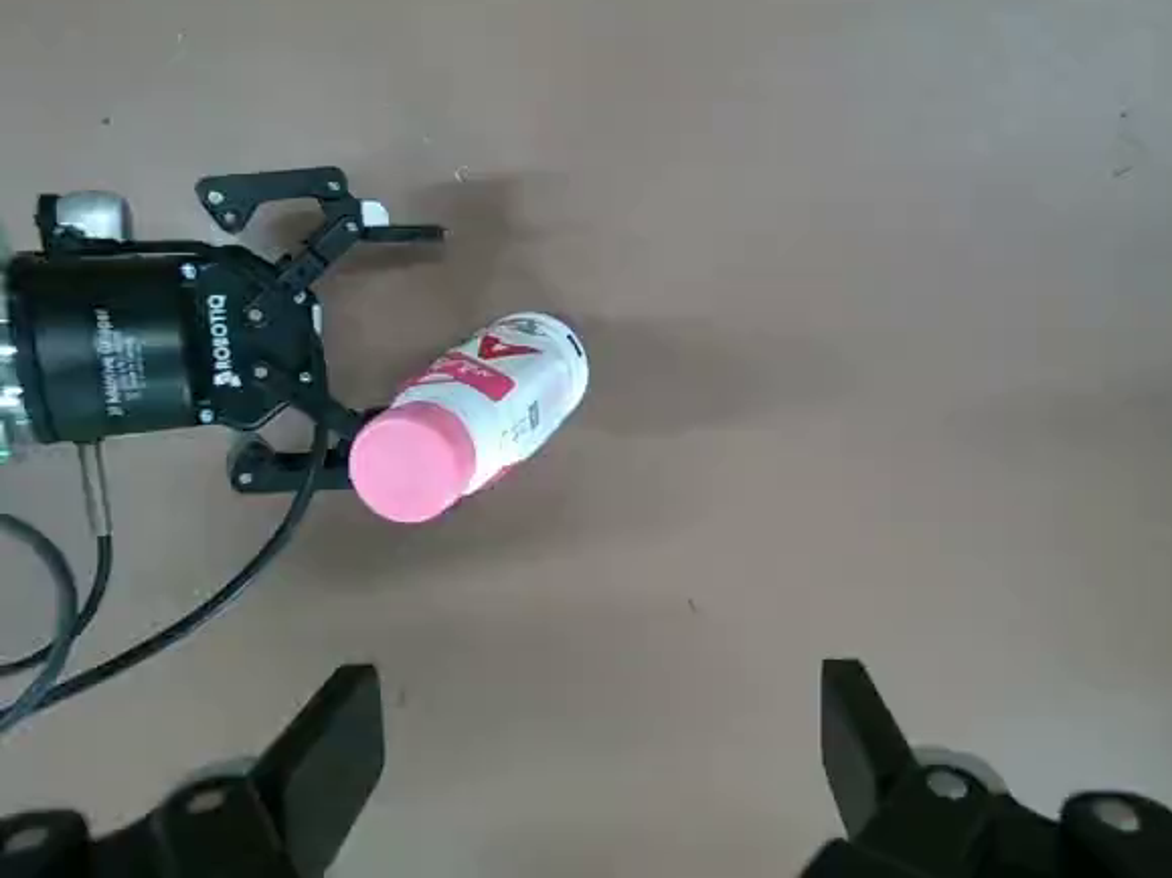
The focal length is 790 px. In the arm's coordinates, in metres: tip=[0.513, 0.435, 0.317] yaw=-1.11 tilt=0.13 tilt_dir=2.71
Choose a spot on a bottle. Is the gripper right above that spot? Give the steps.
Bottle: at (488, 403)
Going straight down, the gripper lands at: (691, 385)
Error right in the picture ~ -0.066 m
Error up in the picture ~ 0.024 m (as if seen from straight overhead; perspective puts the point's pixel below the landing spot)
Picture right, in the arm's axes = (cos(yaw), sin(yaw)) = (cos(-1.11), sin(-1.11)) = (0.445, -0.896)
Picture up, in the arm's axes = (-sin(yaw), cos(yaw)) = (0.896, 0.445)
Move = error right * picture right + error up * picture up = -0.066 * (0.445, -0.896) + 0.024 * (0.896, 0.445) = (-0.008, 0.070) m
New position = tip + move = (0.513, 0.435) + (-0.008, 0.070) = (0.505, 0.505) m
Distance to move = sqrt((-0.008)**2 + 0.070**2) = 0.070 m
Lined up (within 0.02 m)? 0.070 >= 0.02, so no
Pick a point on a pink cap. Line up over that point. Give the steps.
Pink cap: at (411, 458)
Going straight down, the gripper lands at: (691, 385)
Error right in the picture ~ -0.080 m
Error up in the picture ~ 0.014 m (as if seen from straight overhead; perspective puts the point's pixel below the landing spot)
Picture right, in the arm's axes = (cos(yaw), sin(yaw)) = (cos(-1.11), sin(-1.11)) = (0.445, -0.896)
Picture up, in the arm's axes = (-sin(yaw), cos(yaw)) = (0.896, 0.445)
Move = error right * picture right + error up * picture up = -0.080 * (0.445, -0.896) + 0.014 * (0.896, 0.445) = (-0.023, 0.078) m
New position = tip + move = (0.513, 0.435) + (-0.023, 0.078) = (0.490, 0.513) m
Distance to move = sqrt((-0.023)**2 + 0.078**2) = 0.081 m
Lined up already (within 0.02 m)? 0.081 >= 0.02, so no
